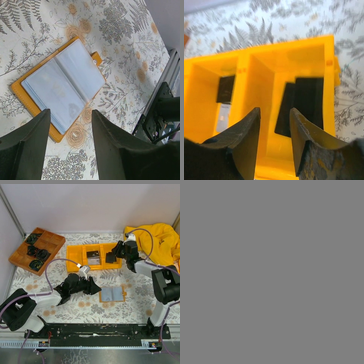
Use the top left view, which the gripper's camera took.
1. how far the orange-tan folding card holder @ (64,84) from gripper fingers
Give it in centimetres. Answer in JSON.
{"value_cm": 10.1}
